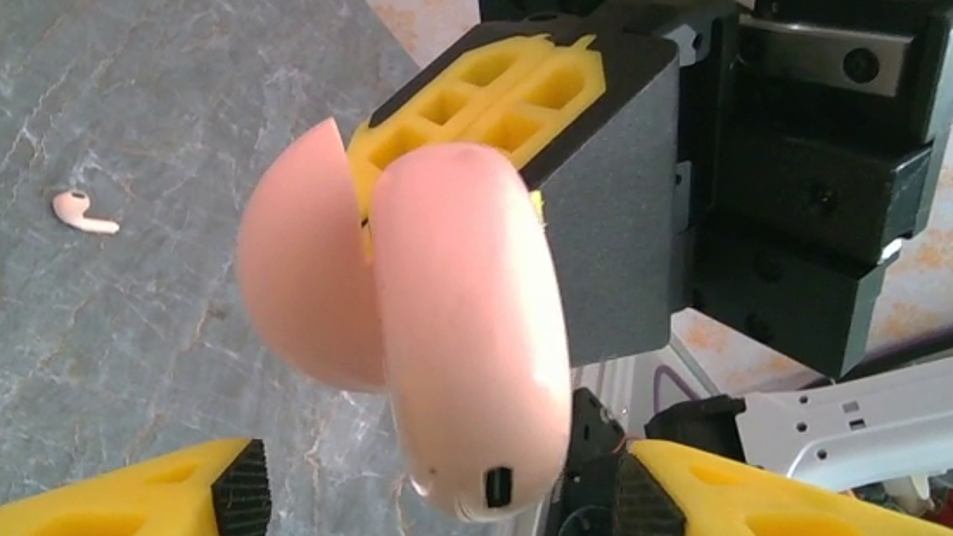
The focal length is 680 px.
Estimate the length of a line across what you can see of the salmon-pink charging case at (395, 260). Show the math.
Actual span ~ 4.9 cm
Endpoints: (284, 152), (570, 429)
Span in pixels = sqrt((570 - 284)**2 + (429 - 152)**2) = 398 px
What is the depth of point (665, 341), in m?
0.135
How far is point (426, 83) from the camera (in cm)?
13.6
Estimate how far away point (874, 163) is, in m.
0.111
